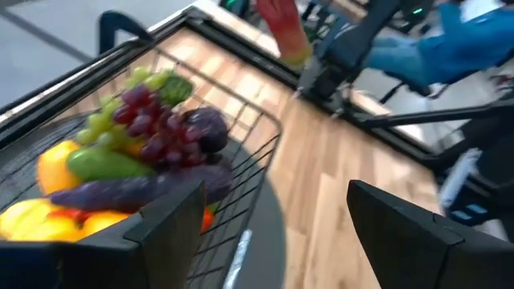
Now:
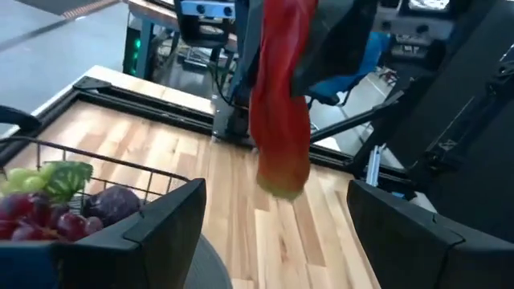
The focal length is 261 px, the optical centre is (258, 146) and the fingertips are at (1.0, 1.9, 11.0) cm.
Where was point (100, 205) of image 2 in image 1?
[197, 120]
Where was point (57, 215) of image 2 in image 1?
[165, 116]
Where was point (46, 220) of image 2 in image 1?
[157, 118]
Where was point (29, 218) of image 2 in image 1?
[147, 110]
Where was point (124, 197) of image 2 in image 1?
[216, 118]
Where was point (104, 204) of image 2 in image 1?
[200, 119]
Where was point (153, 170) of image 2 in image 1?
[249, 102]
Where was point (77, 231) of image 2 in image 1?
[180, 133]
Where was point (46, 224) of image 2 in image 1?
[157, 121]
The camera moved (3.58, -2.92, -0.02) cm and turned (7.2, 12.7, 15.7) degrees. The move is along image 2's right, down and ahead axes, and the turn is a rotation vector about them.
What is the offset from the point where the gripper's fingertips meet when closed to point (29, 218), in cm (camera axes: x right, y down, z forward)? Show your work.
In image 1: (147, 110)
Lens distortion: small
Corrected for the turn = (147, 110) rotated by (-7.2, -12.7, -15.7) degrees = (69, 184)
Shift in x = 69 − 29 = 40 px
Pixels from centre = 69 − 258 = -189 px
Depth = (focal length × move right − pixels from centre × move ahead) ÷ shift = (261 × 3.58 − (-189) × (-0.02)) ÷ 40 = (934.38 − 3.78) ÷ 40 = 930.6 ÷ 40 = 23.3 cm
Right of the camera ≈ -20.8 cm
Down from the camera ≈ 6.5 cm
From the fingertips = (right, down, depth) − fingertips = (-20.8, 6.5, 23.3) − (1.0, 1.9, 11.0) = (-21.8, 4.6, 12.3) cm
Would closing now pinch that exact spot? no
